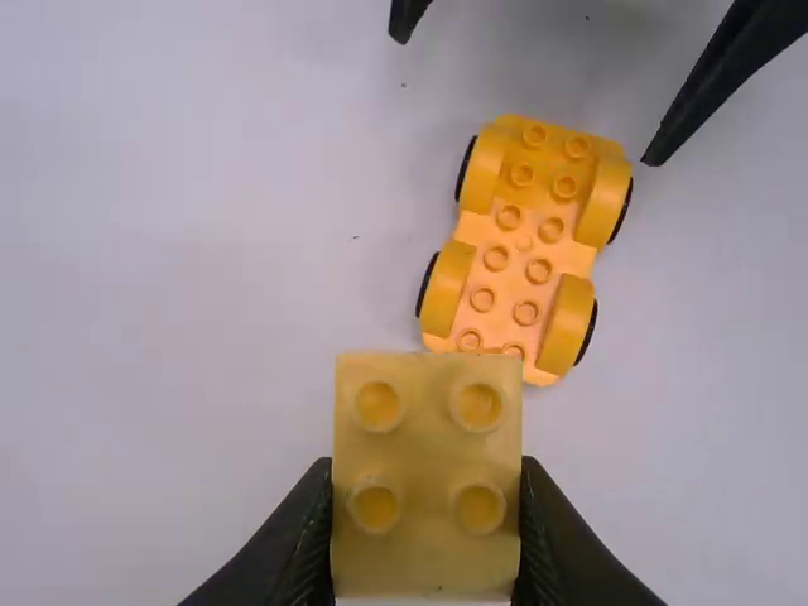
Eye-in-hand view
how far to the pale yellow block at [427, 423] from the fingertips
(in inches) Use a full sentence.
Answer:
The pale yellow block at [427, 423] sits 0.7 inches from the gripper's fingertips.
